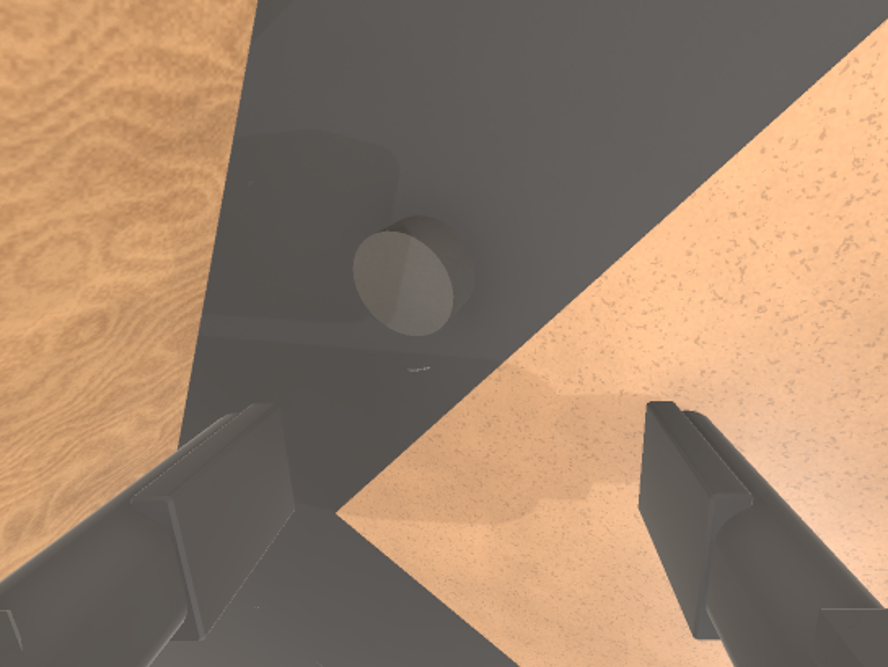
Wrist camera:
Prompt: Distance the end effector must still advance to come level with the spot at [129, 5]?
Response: ~116 mm

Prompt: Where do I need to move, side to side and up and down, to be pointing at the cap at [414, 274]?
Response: left 9 mm; up 39 mm

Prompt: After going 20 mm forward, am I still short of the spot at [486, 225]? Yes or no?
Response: no

